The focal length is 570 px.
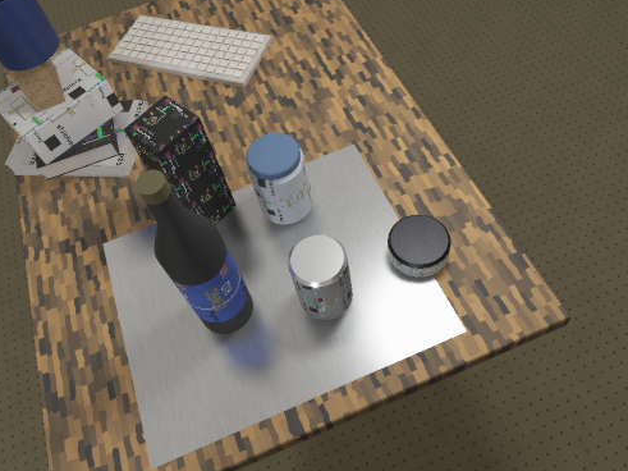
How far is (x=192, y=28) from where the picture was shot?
1.110 meters

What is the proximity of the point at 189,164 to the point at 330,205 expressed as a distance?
9.02 inches

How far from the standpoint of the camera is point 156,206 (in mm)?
562

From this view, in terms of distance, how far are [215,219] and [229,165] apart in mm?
114

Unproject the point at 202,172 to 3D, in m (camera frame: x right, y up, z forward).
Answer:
(-0.154, 0.088, 0.788)

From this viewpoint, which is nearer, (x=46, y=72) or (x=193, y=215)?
(x=193, y=215)

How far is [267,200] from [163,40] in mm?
498

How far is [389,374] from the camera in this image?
0.733 metres

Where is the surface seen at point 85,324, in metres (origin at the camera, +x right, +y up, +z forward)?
(-0.330, -0.128, 0.821)

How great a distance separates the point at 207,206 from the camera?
84.0 centimetres

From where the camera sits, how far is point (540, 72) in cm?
187.4

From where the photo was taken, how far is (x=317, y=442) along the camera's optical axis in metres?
1.366

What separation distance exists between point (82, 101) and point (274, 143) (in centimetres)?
33.3

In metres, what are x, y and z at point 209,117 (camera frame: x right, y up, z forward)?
(-0.186, 0.209, 1.004)

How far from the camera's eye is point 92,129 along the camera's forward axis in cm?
92.8

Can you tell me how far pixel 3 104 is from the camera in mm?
892

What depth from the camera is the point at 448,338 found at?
747mm

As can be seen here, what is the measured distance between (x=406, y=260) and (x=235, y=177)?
320 millimetres

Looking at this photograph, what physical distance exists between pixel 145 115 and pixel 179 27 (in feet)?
1.515
